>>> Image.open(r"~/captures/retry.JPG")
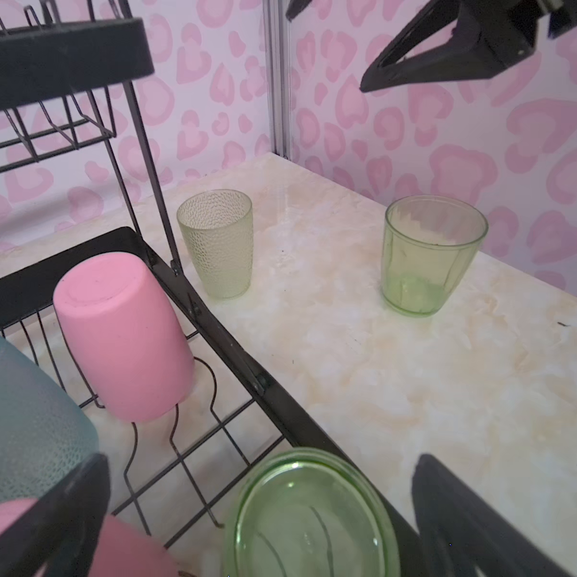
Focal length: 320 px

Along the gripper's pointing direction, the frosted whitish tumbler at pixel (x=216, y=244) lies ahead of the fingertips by 0.234m.
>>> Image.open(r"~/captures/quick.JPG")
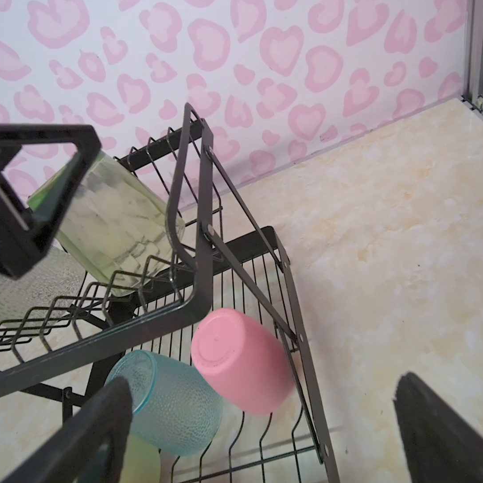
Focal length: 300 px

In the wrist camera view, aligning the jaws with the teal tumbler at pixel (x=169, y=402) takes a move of 0.082m to the left and 0.175m down.
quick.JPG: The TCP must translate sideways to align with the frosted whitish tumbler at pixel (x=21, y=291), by 0.195m to the left.
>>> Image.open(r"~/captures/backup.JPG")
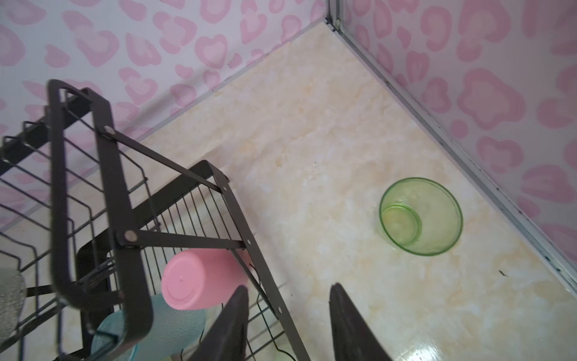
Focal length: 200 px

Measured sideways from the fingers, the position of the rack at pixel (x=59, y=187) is 0.123m to the left.
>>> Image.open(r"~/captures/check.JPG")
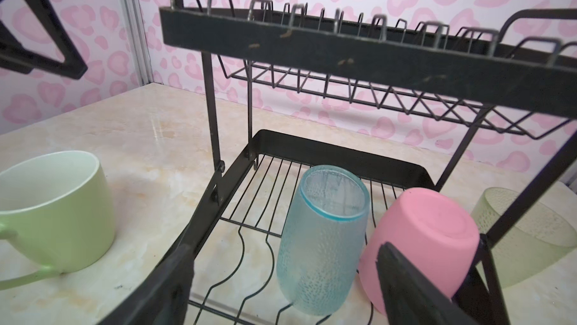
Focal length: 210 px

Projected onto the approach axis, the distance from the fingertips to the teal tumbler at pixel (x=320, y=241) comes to 0.050m.
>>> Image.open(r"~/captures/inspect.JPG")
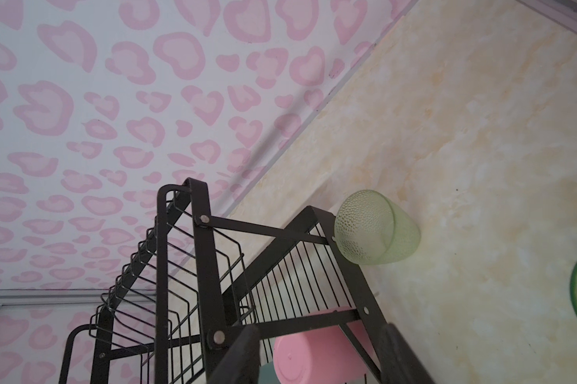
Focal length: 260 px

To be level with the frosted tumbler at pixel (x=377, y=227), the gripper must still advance 0.166m.
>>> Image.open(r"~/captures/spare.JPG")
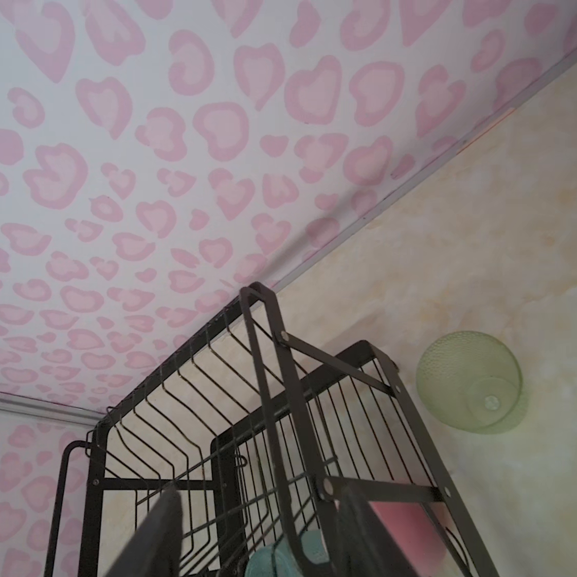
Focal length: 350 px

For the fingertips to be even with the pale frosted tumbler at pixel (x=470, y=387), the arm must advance 0.163m.
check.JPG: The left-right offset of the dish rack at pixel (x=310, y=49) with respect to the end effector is 0.015m to the right.
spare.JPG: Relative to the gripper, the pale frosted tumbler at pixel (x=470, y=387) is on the right.
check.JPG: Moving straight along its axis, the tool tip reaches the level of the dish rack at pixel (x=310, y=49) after 0.047m.
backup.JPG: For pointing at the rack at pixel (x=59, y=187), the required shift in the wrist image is up.
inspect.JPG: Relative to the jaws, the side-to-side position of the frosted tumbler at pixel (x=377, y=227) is 0.067m to the right.
